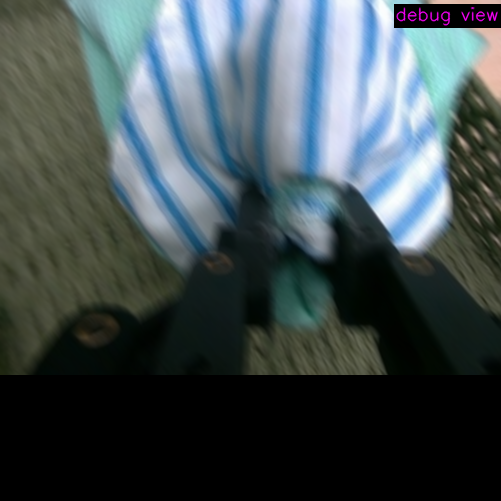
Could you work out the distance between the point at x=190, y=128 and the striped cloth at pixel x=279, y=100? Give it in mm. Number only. 31
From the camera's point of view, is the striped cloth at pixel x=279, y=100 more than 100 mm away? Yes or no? No.
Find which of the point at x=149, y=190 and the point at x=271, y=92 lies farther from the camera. point at x=149, y=190
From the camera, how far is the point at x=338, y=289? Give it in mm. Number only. 83
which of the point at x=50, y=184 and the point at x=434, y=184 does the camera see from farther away point at x=50, y=184
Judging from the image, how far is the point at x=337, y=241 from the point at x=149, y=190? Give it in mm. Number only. 57
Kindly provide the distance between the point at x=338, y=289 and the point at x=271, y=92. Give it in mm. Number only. 51
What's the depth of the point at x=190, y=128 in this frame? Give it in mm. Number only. 99
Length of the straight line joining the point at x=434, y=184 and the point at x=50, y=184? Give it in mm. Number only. 192
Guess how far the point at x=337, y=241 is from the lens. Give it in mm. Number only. 85
